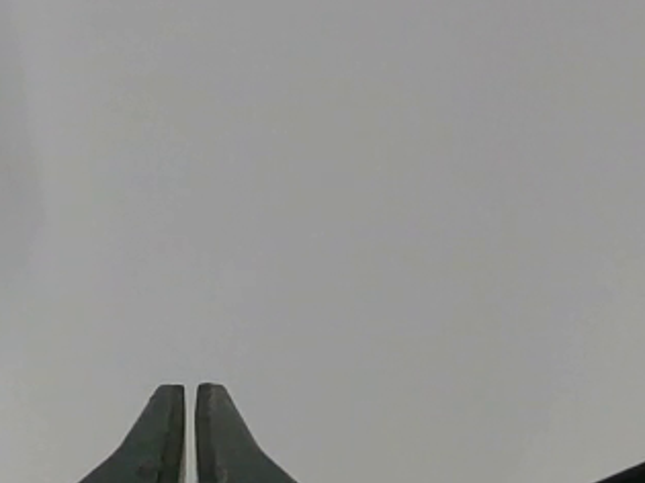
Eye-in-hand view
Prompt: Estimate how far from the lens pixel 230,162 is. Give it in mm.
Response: approx. 254 mm

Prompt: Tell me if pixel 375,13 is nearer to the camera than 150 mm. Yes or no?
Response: no

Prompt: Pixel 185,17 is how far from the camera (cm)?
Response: approx. 23.2 cm

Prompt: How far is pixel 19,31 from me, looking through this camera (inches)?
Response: approx. 8.2 in

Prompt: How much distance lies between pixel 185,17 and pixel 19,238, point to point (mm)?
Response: approx. 79 mm

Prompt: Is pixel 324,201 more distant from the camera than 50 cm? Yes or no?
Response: no

